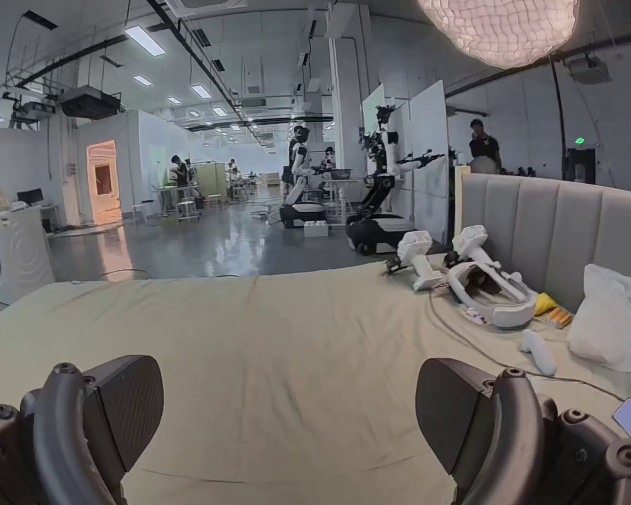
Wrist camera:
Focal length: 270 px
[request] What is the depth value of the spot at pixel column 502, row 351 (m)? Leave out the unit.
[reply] 0.482
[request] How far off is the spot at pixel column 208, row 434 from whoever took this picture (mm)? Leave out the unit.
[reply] 339
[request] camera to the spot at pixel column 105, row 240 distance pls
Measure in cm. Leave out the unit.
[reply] 394.8
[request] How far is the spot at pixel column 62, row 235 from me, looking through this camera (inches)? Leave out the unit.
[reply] 173.4
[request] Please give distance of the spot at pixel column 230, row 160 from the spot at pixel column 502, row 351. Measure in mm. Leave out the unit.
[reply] 6974
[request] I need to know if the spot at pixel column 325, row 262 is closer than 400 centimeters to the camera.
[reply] Yes
